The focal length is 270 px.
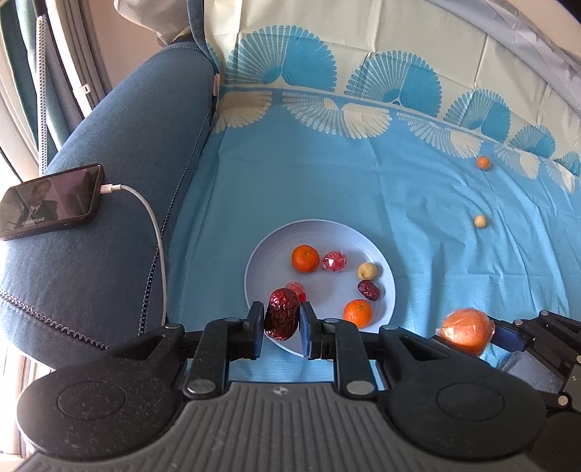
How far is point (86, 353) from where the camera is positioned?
0.181 metres

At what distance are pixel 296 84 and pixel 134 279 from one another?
556 millimetres

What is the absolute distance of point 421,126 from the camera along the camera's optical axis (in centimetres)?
59.3

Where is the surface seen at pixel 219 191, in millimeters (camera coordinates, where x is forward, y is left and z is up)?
(428, 103, 83)

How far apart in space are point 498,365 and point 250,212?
0.476 metres

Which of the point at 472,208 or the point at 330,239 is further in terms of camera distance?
the point at 472,208

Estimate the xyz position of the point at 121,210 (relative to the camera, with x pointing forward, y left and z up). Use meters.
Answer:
(0.253, 0.174, 0.035)

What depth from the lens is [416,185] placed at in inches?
18.99

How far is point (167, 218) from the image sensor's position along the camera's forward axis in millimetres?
358

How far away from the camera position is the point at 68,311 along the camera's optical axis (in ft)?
0.593

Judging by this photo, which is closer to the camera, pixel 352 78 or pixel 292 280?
pixel 292 280

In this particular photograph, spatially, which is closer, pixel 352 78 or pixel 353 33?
pixel 353 33

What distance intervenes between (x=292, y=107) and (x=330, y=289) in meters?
0.450

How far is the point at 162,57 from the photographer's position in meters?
0.449

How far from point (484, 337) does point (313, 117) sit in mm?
566

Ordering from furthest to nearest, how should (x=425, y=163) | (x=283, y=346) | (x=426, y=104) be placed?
(x=426, y=104)
(x=425, y=163)
(x=283, y=346)

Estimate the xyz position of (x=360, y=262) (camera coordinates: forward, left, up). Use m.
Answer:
(0.374, -0.111, -0.029)

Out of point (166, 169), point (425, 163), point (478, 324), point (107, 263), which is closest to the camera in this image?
point (478, 324)

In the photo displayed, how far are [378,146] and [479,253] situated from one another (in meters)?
0.308

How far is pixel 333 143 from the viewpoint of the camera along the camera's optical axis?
531 millimetres

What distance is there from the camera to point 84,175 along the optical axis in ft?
0.755

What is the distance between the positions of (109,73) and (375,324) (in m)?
1.094

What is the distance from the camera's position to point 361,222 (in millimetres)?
429
